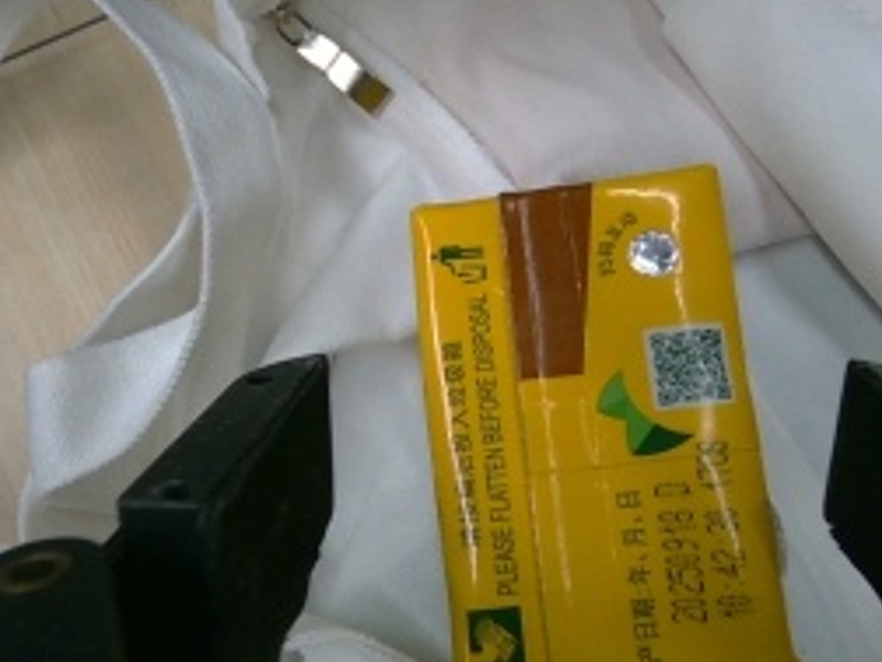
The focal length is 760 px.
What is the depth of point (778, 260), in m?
0.210
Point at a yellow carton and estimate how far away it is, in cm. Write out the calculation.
Position in the image: (607, 530)
Endpoints: (435, 465), (755, 425)
Size in pixels = √((755 - 435)² + (465 - 425)²) = 322 px
Real size ≈ 3.8 cm
Distance from the camera = focal length · real size / size in pixels = 760 · 3.8 / 322 = 9.0 cm
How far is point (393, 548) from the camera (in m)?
0.169
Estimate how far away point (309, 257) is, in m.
0.183
